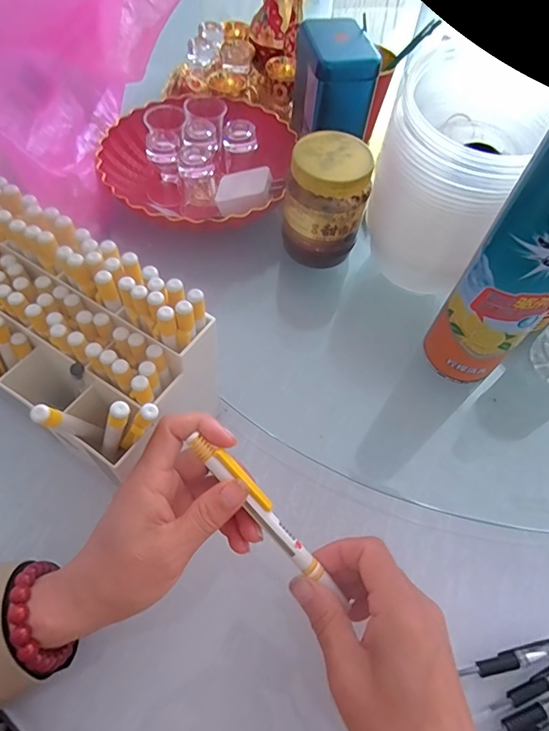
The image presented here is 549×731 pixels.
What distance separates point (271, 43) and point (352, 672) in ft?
2.17

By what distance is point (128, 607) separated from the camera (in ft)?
0.77

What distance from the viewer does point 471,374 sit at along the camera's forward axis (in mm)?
379

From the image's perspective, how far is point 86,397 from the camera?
293 millimetres

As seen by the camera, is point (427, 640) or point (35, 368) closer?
point (427, 640)

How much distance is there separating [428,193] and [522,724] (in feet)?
1.22

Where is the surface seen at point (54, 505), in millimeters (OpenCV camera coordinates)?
(-170, 108, 347)

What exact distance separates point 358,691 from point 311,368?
0.36 meters

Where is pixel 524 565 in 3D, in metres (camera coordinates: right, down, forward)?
(0.193, 0.155, 0.346)

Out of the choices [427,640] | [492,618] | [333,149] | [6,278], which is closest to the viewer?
[427,640]

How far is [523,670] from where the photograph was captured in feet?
0.99

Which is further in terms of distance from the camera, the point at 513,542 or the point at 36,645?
the point at 513,542

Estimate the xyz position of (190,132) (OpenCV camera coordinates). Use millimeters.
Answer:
(-87, -240, 460)

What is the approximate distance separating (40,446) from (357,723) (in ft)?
0.98

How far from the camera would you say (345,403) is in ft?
1.76

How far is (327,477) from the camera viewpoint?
0.37 metres

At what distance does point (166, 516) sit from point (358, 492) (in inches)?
6.84

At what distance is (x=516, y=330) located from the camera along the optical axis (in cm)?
32.2

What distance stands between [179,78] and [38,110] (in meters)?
0.20

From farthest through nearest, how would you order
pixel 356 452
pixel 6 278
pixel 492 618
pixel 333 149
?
pixel 356 452 → pixel 333 149 → pixel 492 618 → pixel 6 278

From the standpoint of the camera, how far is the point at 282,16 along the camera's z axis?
55.3cm

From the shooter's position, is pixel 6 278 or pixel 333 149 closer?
pixel 6 278

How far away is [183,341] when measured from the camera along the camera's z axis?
0.27 meters
